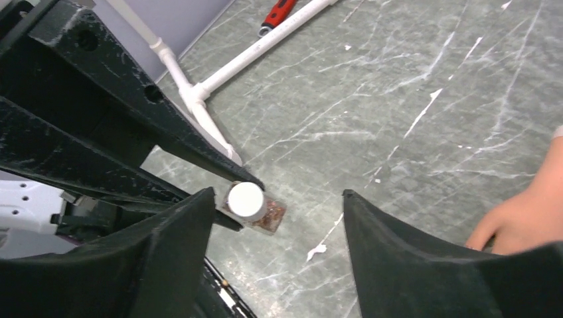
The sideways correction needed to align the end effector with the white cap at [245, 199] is 0.013 meters to the left.
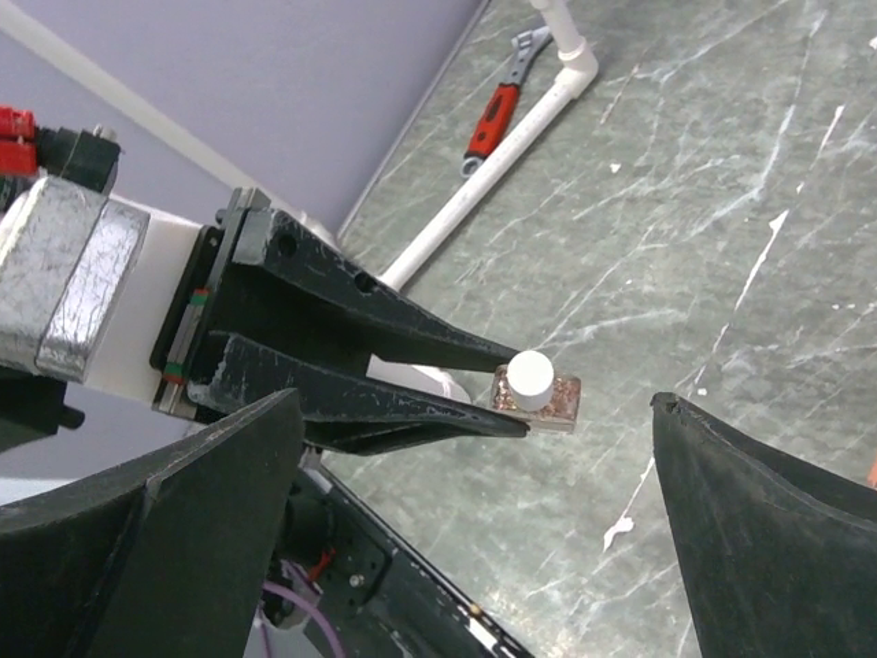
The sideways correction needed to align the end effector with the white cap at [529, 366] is 0.018 meters to the right.
